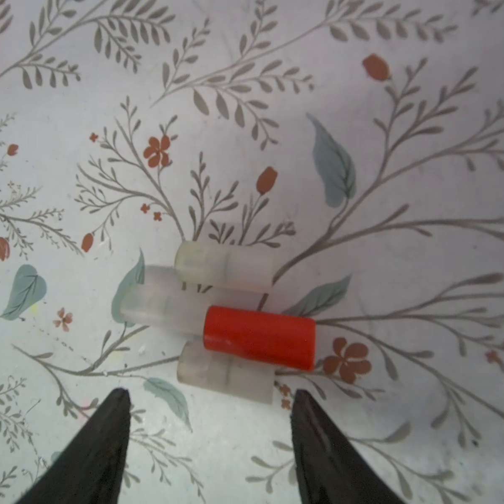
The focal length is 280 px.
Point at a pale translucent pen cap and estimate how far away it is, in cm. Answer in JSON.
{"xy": [217, 371], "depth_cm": 11.5}
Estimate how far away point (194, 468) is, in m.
0.120
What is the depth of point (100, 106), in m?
0.127
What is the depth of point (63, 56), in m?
0.131
